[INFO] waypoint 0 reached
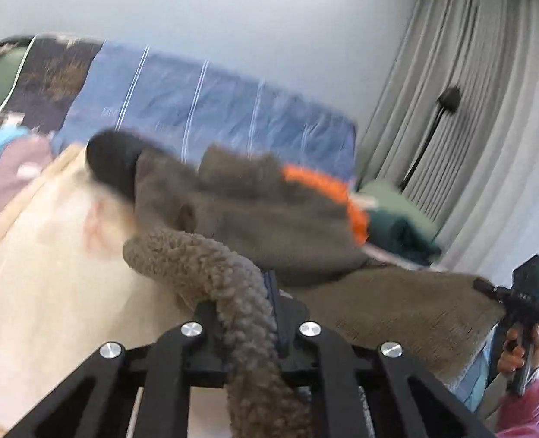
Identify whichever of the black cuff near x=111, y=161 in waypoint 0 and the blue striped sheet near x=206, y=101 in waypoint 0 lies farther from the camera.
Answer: The blue striped sheet.
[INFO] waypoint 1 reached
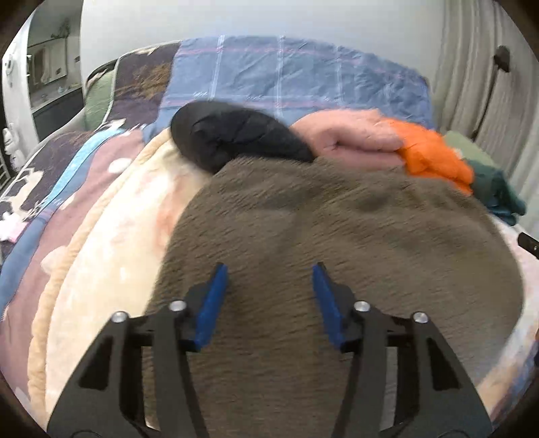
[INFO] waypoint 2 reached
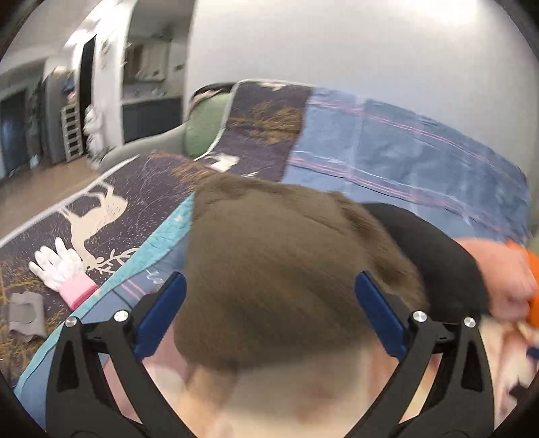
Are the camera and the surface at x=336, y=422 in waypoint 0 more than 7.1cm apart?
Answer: Nope.
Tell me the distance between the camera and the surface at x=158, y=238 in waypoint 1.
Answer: Around 23.0cm.
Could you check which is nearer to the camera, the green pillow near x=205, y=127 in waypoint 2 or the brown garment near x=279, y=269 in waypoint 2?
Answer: The brown garment.
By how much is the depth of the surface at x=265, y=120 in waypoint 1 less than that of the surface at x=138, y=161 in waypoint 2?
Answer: 21.5cm.
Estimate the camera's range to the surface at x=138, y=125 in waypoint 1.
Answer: Around 77.4cm.
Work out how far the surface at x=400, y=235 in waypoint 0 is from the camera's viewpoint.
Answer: Around 68.0cm.
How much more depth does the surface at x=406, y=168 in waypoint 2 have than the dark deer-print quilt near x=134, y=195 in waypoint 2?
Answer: Around 28.0cm.
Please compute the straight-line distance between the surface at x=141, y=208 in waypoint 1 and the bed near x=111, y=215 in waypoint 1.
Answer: Around 6.8cm.
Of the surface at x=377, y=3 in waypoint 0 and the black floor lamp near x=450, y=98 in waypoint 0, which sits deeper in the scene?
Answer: The surface at x=377, y=3 in waypoint 0.
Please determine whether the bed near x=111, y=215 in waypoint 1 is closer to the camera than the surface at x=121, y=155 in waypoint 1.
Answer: Yep.
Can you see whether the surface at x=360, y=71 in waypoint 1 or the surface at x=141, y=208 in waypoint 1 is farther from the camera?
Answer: The surface at x=360, y=71 in waypoint 1.
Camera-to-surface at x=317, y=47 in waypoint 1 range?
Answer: Around 77.7cm.
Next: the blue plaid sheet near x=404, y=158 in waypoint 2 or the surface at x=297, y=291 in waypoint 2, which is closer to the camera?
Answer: The surface at x=297, y=291 in waypoint 2.
